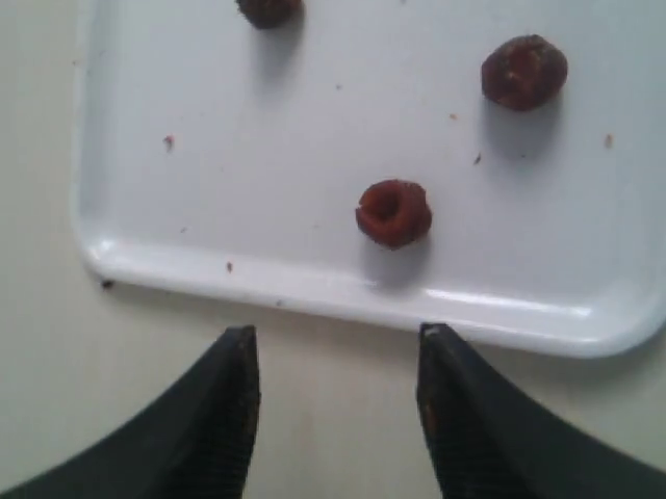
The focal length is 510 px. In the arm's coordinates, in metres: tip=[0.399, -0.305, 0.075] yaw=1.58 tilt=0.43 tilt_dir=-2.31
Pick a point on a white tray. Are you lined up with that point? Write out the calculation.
White tray: at (542, 259)
Spot straight below the gripper: (406, 289)
Offset right in the image ≈ 0.050 m
Offset up in the image ≈ 0.016 m
Image right, in the arm's axes = (cos(yaw), sin(yaw)) = (cos(1.58), sin(1.58)) = (-0.009, 1.000)
Image up, in the arm's axes = (-sin(yaw), cos(yaw)) = (-1.000, -0.009)
Move = offset right * image right + offset up * image up = 0.050 * (-0.009, 1.000) + 0.016 * (-1.000, -0.009) = (-0.016, 0.050) m
Goal = tip + move = (0.399, -0.305) + (-0.016, 0.050) = (0.383, -0.255) m
Distance to move = sqrt((-0.016)^2 + 0.050^2) = 0.052 m
Lined up (within 0.02 m)? 0.052 >= 0.02, so no
